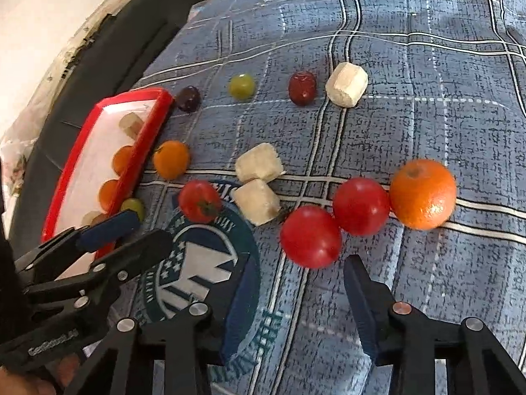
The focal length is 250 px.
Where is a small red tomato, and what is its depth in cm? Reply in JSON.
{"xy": [361, 204], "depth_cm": 11.5}
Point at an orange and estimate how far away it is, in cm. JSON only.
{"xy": [423, 189], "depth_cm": 10.5}
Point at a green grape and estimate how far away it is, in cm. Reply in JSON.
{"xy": [242, 85], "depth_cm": 20.4}
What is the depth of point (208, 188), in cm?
16.8
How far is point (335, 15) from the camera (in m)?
0.215
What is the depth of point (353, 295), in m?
0.095
